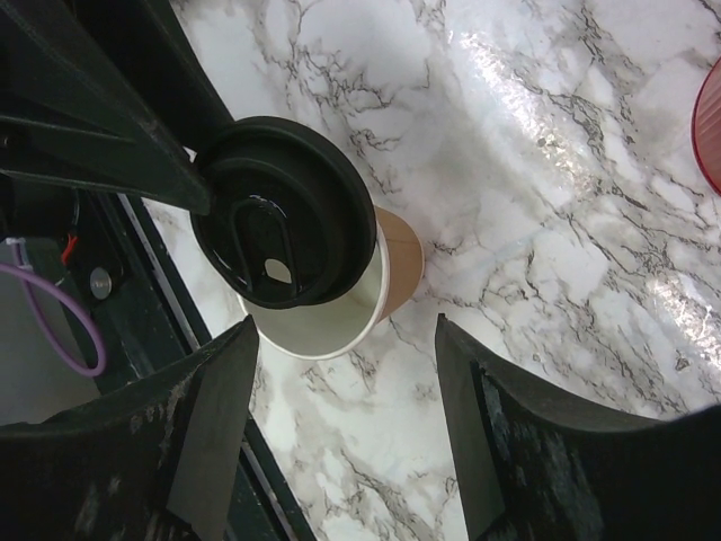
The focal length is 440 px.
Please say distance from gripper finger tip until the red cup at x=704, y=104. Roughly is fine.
0.21 metres
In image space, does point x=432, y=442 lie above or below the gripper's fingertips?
below
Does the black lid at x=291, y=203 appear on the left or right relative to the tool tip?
left
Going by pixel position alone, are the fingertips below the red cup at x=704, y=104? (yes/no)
yes
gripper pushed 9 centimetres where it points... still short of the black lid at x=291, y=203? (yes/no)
no
